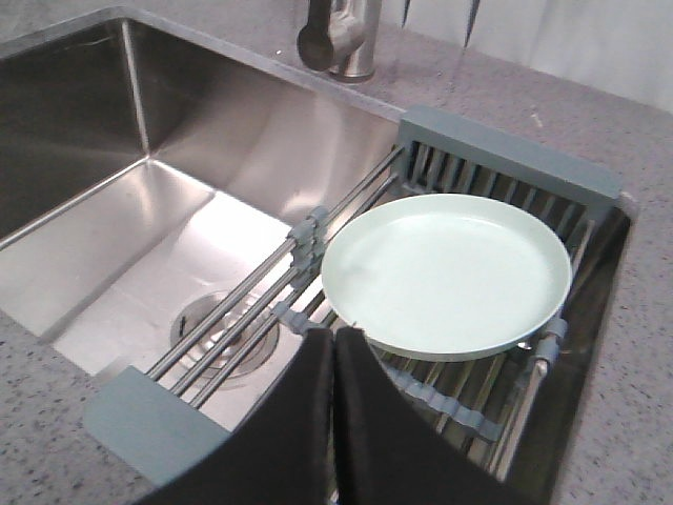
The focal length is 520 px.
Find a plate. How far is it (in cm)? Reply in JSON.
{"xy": [447, 278], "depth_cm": 41.7}
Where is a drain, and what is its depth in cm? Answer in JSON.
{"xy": [197, 309], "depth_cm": 57.3}
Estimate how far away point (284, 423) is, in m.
0.08
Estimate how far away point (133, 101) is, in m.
0.70
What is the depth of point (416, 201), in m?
0.47
